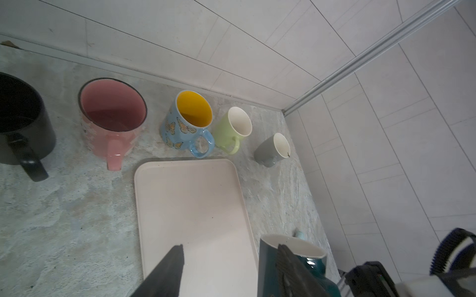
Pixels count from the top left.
Q: In a re-render with exponential distance fog, which would show stronger contrast, the teal mug located at column 311, row 255 or the pink mug located at column 113, row 107?
(a) the teal mug (b) the pink mug
A: a
Q: Sweeping a ruler's edge top-to-bottom across the picture, which object does it meet first, the pink mug located at column 113, row 107 or the teal mug located at column 311, row 255?
(a) the pink mug (b) the teal mug
A: a
Q: If a spotlight sweeping sideways lit the pink mug located at column 113, row 107 first and then the teal mug located at column 311, row 255, which way was it moving, left or right?
(a) left (b) right
A: b
Q: A person stands across from the camera looking straight at it. To that person, is the teal mug located at column 311, row 255 on the left or right side of the blue butterfly mug located at column 174, row 126?
(a) left (b) right
A: a
Q: To get closer to the pink mug located at column 113, row 107, which way should the gripper slide sideways in the camera's view, left or right?
(a) right (b) left
A: b
